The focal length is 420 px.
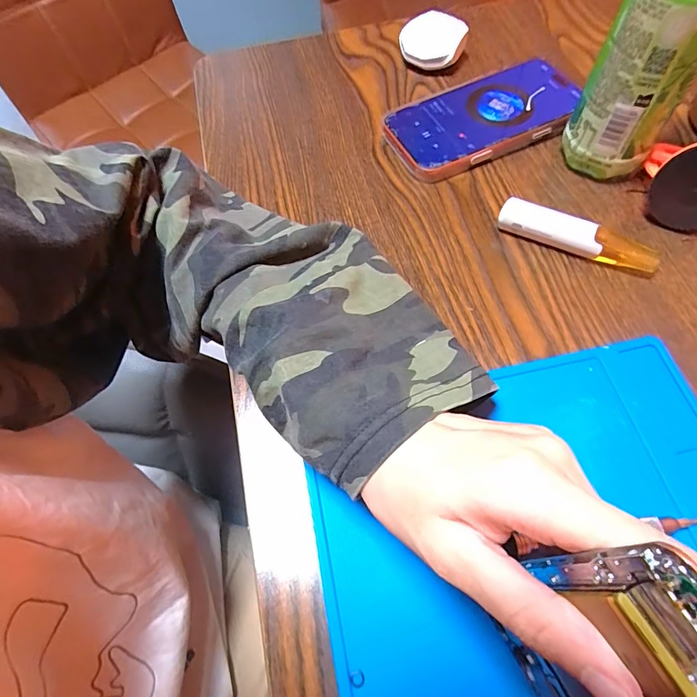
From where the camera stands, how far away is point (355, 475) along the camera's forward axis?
173 millimetres

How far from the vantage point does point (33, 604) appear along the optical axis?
22.2cm

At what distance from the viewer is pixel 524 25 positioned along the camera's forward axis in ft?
1.388

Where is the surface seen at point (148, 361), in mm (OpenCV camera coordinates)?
(-200, 13, 426)

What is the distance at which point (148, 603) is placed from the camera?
0.288m

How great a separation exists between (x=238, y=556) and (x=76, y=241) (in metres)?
0.367

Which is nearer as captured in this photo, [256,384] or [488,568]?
[488,568]

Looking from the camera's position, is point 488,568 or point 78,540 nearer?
point 488,568

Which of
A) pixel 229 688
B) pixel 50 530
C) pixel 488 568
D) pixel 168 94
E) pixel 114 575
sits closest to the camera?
pixel 488 568

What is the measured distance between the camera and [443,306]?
286 mm

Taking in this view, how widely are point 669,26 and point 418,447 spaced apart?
27.4 centimetres

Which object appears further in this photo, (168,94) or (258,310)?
(168,94)

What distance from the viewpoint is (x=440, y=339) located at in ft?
0.768

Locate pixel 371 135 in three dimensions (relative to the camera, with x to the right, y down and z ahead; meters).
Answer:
(0.020, -0.184, 0.368)

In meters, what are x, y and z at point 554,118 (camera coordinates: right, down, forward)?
(0.168, -0.187, 0.346)

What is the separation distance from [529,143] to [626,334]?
179mm

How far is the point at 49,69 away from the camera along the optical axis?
900mm

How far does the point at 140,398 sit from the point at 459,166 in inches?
14.66

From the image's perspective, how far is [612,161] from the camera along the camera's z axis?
308 mm

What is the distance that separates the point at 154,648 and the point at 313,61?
511 millimetres

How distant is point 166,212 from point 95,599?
0.232 metres

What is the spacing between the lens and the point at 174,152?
27.3 centimetres

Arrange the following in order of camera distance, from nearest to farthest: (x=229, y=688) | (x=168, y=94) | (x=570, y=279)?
1. (x=570, y=279)
2. (x=229, y=688)
3. (x=168, y=94)
